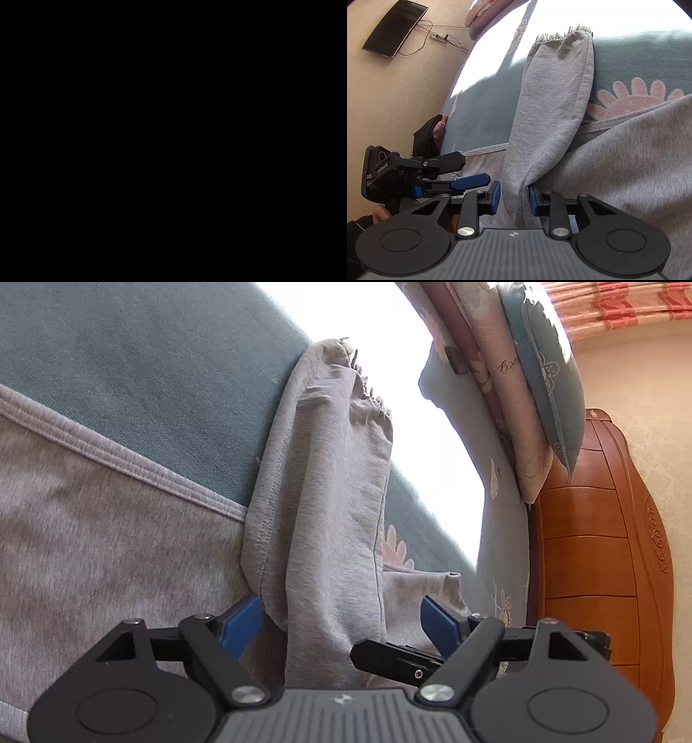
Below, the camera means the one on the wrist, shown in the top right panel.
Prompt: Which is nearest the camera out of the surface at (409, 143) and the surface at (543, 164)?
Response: the surface at (543, 164)

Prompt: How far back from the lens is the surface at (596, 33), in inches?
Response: around 7.3 inches

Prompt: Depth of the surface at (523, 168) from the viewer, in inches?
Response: around 6.2 inches

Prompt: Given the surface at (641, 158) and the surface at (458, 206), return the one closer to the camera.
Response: the surface at (458, 206)

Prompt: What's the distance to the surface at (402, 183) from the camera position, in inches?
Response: around 6.1 inches

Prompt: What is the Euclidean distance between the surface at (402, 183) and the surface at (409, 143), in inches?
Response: around 56.0 inches

